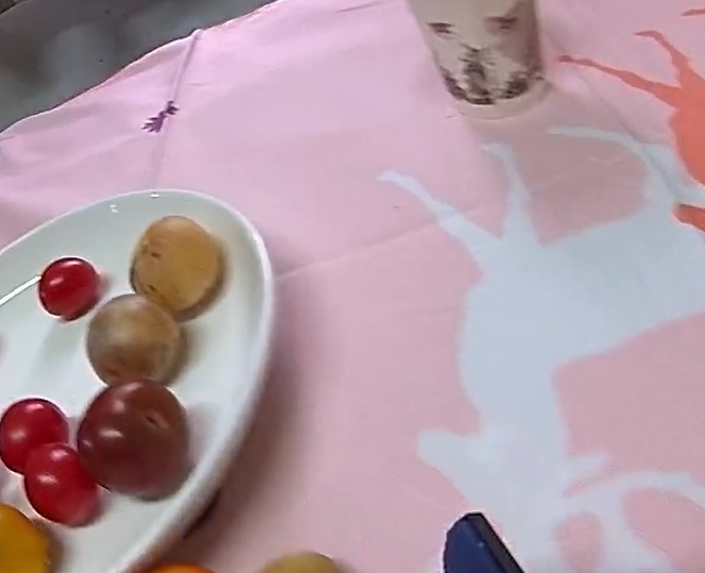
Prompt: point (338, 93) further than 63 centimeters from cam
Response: No.

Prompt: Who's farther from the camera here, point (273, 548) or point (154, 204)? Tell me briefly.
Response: It's point (154, 204).

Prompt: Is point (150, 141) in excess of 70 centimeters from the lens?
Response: No.

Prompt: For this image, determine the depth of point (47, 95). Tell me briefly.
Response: That's 100.4 centimeters.

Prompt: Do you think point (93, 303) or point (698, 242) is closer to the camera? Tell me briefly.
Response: That's point (698, 242).

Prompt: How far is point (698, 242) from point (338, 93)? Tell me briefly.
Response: It comes to 23.9 centimeters.

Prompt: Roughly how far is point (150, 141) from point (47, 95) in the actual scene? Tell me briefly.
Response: Around 72.8 centimeters, point to point.

